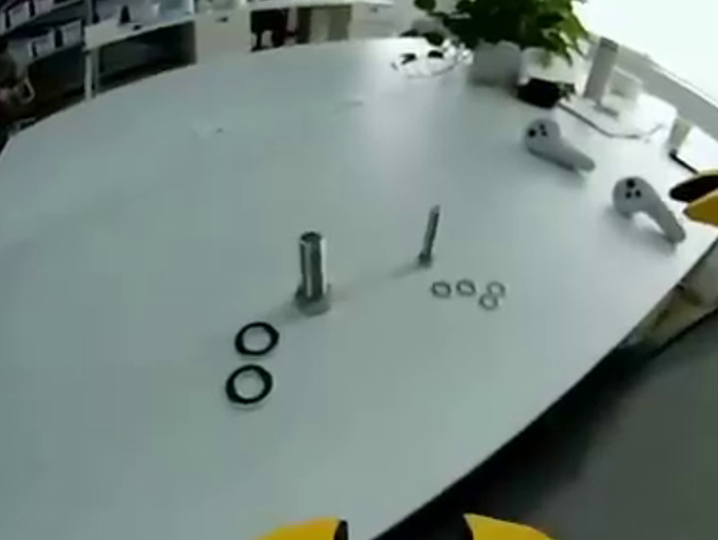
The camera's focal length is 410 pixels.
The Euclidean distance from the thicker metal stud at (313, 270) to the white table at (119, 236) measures 10 inches.
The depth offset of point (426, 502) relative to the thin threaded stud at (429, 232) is -5 inches.
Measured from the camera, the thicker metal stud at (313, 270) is 12 inches away.
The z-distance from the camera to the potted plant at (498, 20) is 31 inches.
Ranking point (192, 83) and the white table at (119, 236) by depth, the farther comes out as point (192, 83).
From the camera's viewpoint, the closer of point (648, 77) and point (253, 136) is point (253, 136).
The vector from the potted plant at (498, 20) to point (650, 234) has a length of 25 inches.
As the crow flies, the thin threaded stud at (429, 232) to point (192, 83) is 31 inches.
